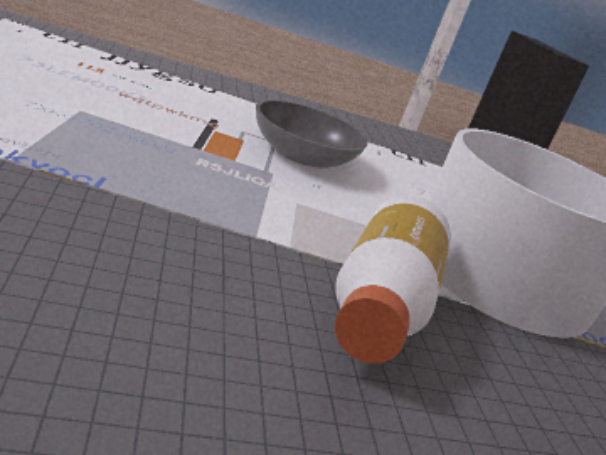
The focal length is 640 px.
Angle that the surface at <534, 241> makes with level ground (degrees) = 89
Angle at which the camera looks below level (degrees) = 25
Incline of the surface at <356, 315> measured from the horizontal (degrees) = 90
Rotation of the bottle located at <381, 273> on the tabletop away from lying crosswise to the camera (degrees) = 72
